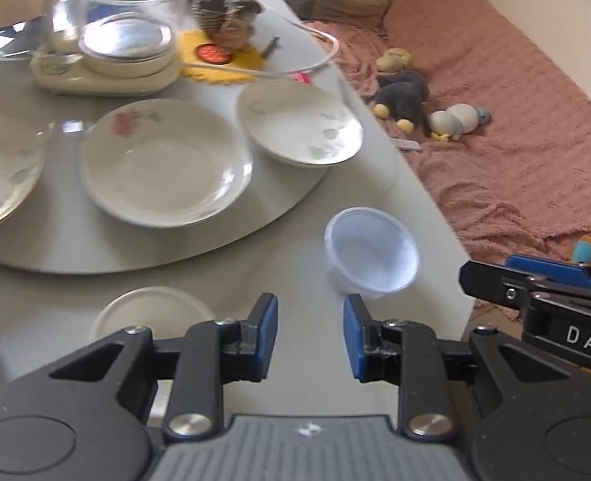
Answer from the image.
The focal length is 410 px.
Report the depth difference of the point at (570,242) with respect to the point at (332,376).
A) 7.45 m
B) 0.82 m
C) 3.56 m
D) 1.71 m
Answer:
B
Report the depth difference of the point at (520,54) with respect to the point at (258,126).
A) 0.51 m
B) 0.85 m
Answer:
B
Report the depth difference of the point at (517,13) with respect to the point at (100,226).
A) 1.09 m
B) 0.67 m
Answer:
A
Please compute the straight-line distance between the point at (258,126) and the point at (520,54).
A) 2.76 m
B) 1.43 m
Answer:
B
